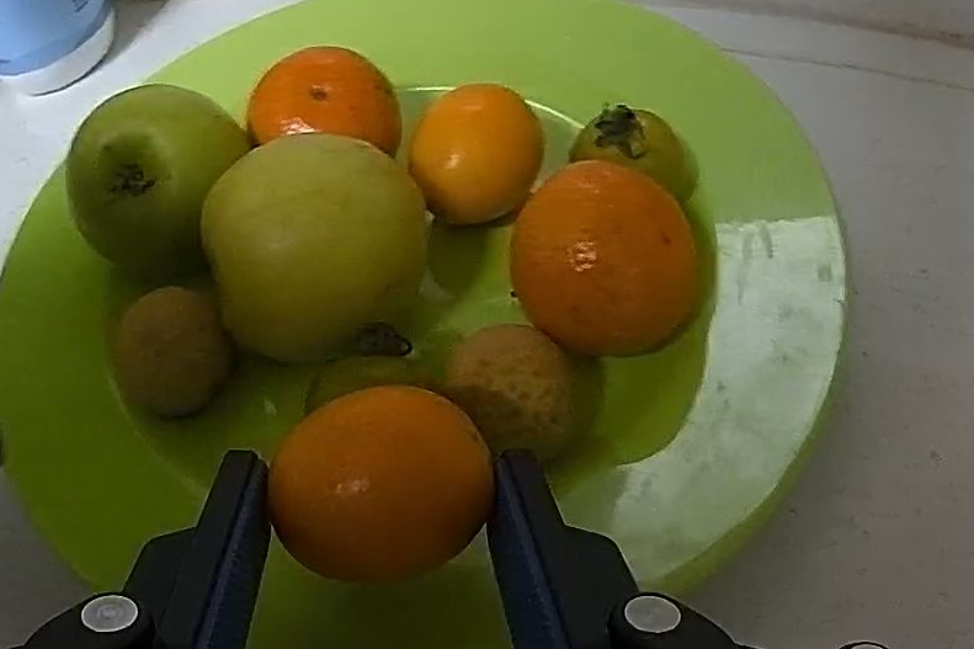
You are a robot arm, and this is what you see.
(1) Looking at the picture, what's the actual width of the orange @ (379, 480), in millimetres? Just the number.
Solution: 33
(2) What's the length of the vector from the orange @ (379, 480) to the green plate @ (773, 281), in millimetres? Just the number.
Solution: 104
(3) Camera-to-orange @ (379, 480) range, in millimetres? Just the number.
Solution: 105
